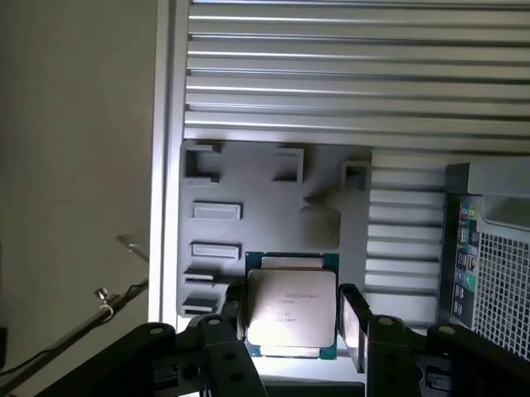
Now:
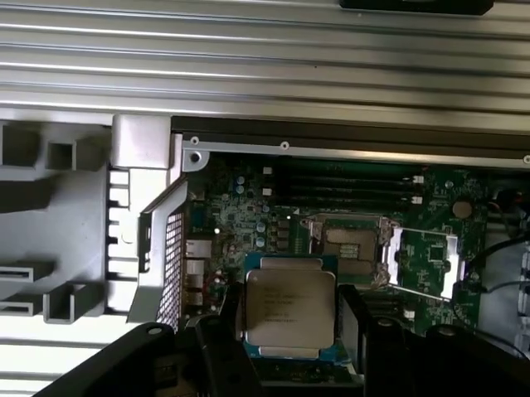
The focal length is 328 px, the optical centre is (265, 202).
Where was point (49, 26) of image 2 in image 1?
[318, 54]
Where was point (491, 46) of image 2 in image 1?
out of view
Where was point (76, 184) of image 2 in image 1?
[341, 202]
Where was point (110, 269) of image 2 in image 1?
[367, 282]
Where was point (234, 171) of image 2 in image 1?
hidden
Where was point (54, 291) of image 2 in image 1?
hidden
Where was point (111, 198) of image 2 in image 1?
[371, 215]
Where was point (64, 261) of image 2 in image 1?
hidden
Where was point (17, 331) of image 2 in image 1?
hidden
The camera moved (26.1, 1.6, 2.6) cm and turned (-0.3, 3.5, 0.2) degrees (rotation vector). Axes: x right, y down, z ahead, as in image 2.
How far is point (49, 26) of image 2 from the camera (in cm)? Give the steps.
In image 1: (318, 54)
Lens distortion: small
With the camera's turn undone = (318, 54) rotated by (0.3, -3.5, -0.2) degrees = (297, 53)
Parallax in x = 297 − 49 = 248 px
Pixels from centre = 297 − 265 = 32 px
Depth = (focal length × move right − pixels from centre × move ahead) / parallax = (328 × 26.1 − 32 × 2.6) / 248 = (8560.8 − 83.2) / 248 = 8477.6 / 248 = 34.2 cm
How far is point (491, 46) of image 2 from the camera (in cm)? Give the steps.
In image 1: out of view, so can't triangulate
Estimated depth ≈ 34.9 cm
